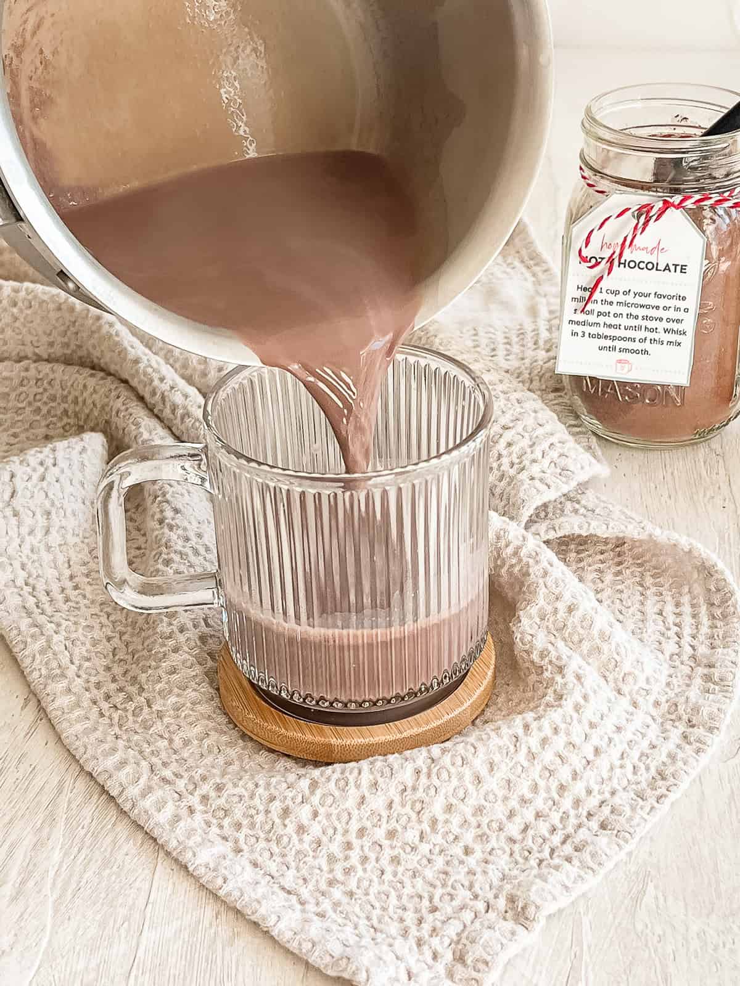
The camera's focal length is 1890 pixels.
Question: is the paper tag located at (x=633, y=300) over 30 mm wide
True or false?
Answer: True.

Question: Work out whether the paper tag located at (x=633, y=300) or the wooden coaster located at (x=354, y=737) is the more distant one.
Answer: The paper tag.

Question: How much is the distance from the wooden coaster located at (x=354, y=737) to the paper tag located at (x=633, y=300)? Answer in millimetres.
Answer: 221 mm.

